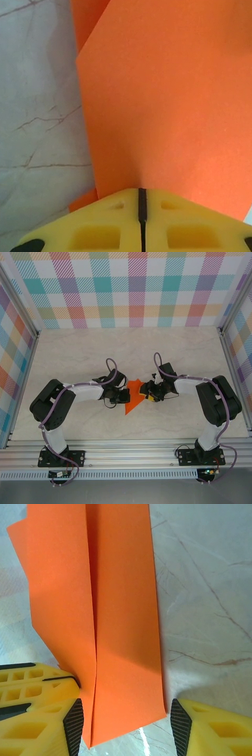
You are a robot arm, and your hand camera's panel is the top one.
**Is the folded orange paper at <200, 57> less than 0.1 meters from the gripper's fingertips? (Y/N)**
Y

